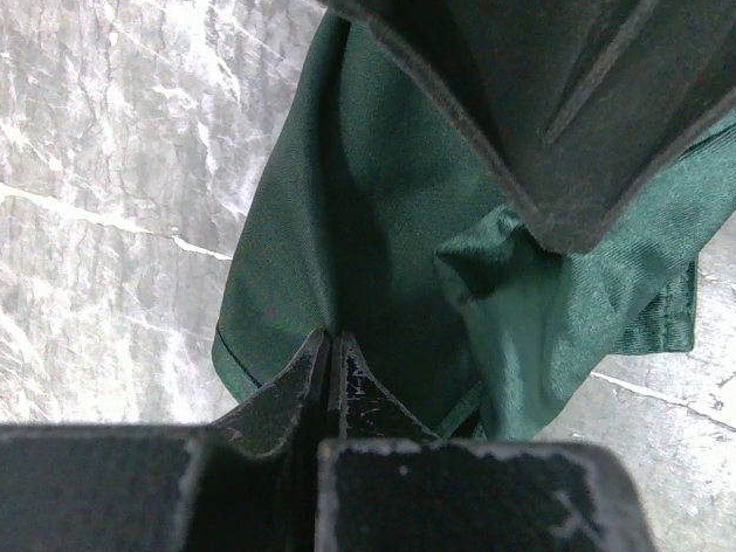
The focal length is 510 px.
Length of the straight line joining pixel 585,292 and pixel 81,59 in centimetres?
about 20.3 cm
Work out how far pixel 585,292 is from the camera's viewpoint. Answer in centimetres.
about 13.6 cm
Tell me the distance between the camera and pixel 610,97. Answer in centimetres.
about 8.7 cm
Checking: how far is pixel 170,165 from my camera right now in centimetres?
about 18.7 cm
Which is more close to camera, pixel 81,59 or pixel 566,349?
pixel 566,349
What's the distance to pixel 143,32 from the camera position in centimetres?
about 18.5 cm
